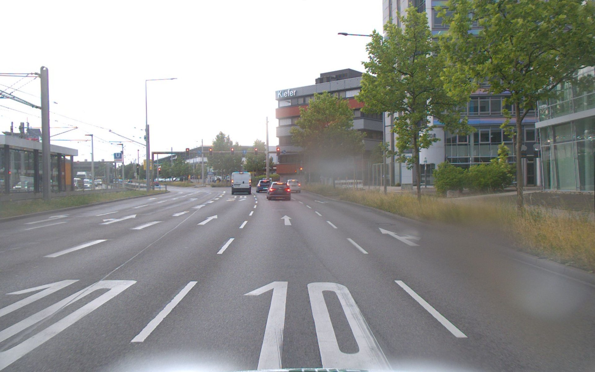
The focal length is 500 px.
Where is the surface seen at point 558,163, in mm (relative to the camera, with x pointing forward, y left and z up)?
(31839, -16330, 1161)

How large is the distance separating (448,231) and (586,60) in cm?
589

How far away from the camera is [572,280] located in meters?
8.28

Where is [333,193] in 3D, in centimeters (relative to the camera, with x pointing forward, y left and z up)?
(4886, -302, -95)

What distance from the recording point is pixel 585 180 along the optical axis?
29020 mm

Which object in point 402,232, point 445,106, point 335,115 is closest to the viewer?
point 402,232

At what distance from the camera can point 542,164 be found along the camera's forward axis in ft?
109

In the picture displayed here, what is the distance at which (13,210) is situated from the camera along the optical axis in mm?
21186

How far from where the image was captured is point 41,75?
2708 cm

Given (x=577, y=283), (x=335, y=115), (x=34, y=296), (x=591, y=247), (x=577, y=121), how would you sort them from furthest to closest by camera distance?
1. (x=335, y=115)
2. (x=577, y=121)
3. (x=591, y=247)
4. (x=577, y=283)
5. (x=34, y=296)

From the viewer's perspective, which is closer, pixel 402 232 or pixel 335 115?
pixel 402 232

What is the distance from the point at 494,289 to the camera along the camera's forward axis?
7.57 meters

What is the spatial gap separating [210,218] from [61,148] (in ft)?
49.9

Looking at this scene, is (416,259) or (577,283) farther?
(416,259)

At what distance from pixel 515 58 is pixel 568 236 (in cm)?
460

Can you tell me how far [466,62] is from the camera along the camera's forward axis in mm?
12913

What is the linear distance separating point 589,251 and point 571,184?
24.5 metres

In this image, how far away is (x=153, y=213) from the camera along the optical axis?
24282 mm

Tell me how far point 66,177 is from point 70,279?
88.9 ft

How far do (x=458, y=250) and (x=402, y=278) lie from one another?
426 centimetres

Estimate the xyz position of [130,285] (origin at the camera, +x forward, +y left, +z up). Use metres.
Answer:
(7.64, 2.63, -1.49)

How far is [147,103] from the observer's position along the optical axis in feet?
170
